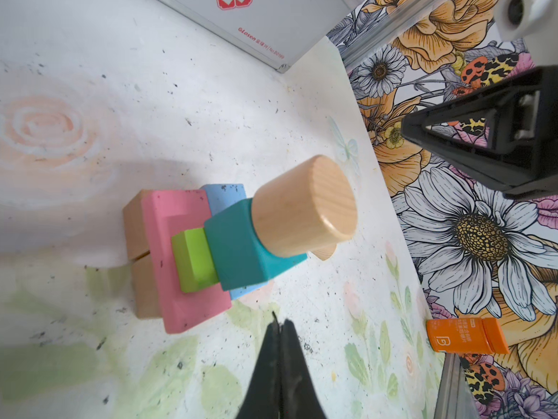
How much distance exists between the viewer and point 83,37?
152 millimetres

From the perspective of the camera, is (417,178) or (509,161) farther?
(417,178)

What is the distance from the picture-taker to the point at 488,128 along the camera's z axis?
171 millimetres

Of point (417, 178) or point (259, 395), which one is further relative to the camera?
point (417, 178)

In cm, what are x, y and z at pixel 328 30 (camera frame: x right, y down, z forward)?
(6.0, -20.1, 28.2)

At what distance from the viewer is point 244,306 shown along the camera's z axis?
0.184m

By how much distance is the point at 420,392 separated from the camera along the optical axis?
36.6cm

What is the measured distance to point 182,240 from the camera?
104 millimetres

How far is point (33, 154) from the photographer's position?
0.119m

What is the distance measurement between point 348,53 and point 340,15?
0.446 m

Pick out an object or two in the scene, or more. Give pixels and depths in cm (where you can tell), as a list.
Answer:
- orange bottle (467, 335): 41.9 cm
- teal block (244, 245): 9.4 cm
- pink brick (185, 223)
- tan cylinder (303, 207): 7.5 cm
- green block (194, 260): 10.2 cm

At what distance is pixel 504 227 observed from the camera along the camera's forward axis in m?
0.504

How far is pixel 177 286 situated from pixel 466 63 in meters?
0.699

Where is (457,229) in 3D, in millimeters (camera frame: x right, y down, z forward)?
(411, 41, 554)

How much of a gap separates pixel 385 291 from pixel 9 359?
0.396 m

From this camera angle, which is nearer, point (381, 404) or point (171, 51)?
point (171, 51)

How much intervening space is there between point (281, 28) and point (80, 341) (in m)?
0.302

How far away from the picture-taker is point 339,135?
430 millimetres
